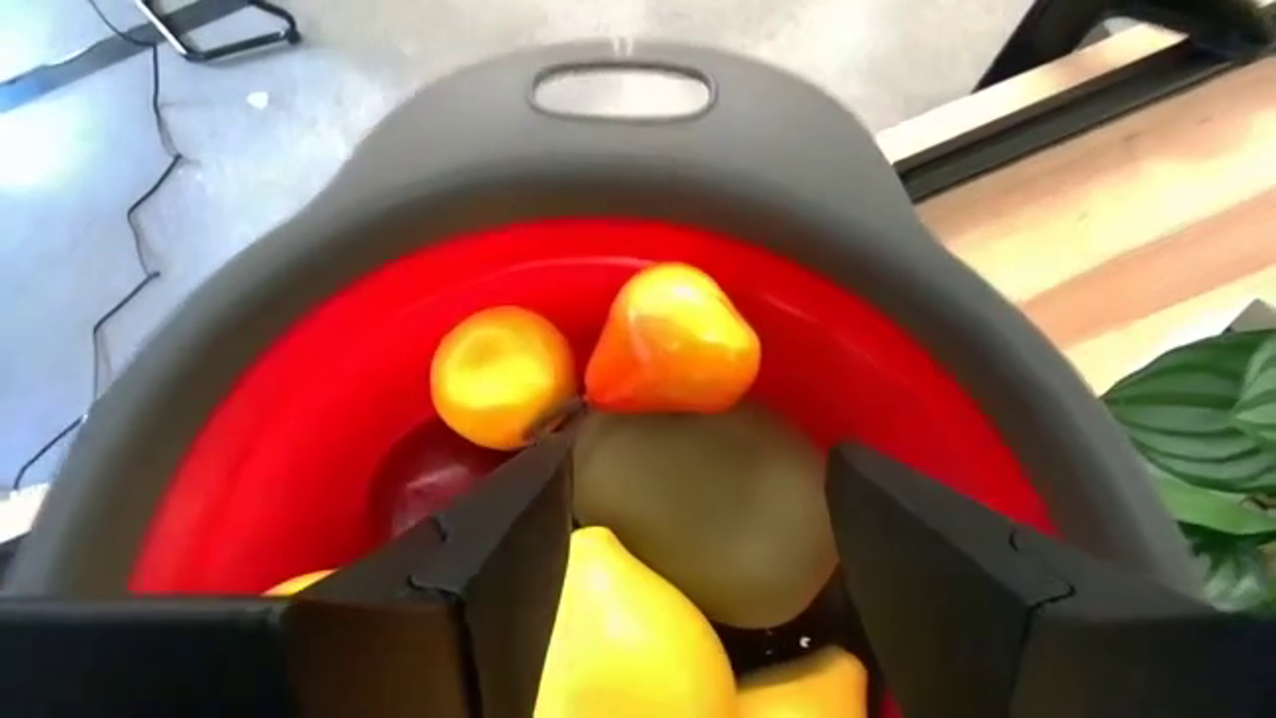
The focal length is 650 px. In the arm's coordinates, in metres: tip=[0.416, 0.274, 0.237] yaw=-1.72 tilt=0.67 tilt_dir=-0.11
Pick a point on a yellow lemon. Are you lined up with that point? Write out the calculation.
Yellow lemon: pixel (629, 639)
Going straight down, the gripper lands at: (697, 493)
Offset right in the image ≈ -0.013 m
Offset up in the image ≈ -0.027 m
Image right, in the arm's axes = (cos(yaw), sin(yaw)) = (cos(-1.72), sin(-1.72)) = (-0.149, -0.989)
Image up, in the arm's axes = (-sin(yaw), cos(yaw)) = (0.989, -0.149)
Move = offset right × image right + offset up × image up = -0.013 × (-0.149, -0.989) + (-0.027) × (0.989, -0.149) = (-0.025, 0.017) m
Goal = tip + move = (0.416, 0.274) + (-0.025, 0.017) = (0.391, 0.291) m
Length of the move = √((-0.025)² + 0.017²) = 0.030 m
Lined up (within 0.02 m)? 0.030 ≥ 0.02, so no
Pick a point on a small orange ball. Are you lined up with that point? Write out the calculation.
Small orange ball: pixel (499, 375)
Going straight down, the gripper lands at: (697, 493)
Offset right in the image ≈ -0.040 m
Offset up in the image ≈ 0.023 m
Image right, in the arm's axes = (cos(yaw), sin(yaw)) = (cos(-1.72), sin(-1.72)) = (-0.149, -0.989)
Image up, in the arm's axes = (-sin(yaw), cos(yaw)) = (0.989, -0.149)
Move = offset right × image right + offset up × image up = -0.040 × (-0.149, -0.989) + 0.023 × (0.989, -0.149) = (0.029, 0.036) m
Goal = tip + move = (0.416, 0.274) + (0.029, 0.036) = (0.445, 0.310) m
Length of the move = √(0.029² + 0.036²) = 0.046 m
Lined up (within 0.02 m)? 0.046 ≥ 0.02, so no
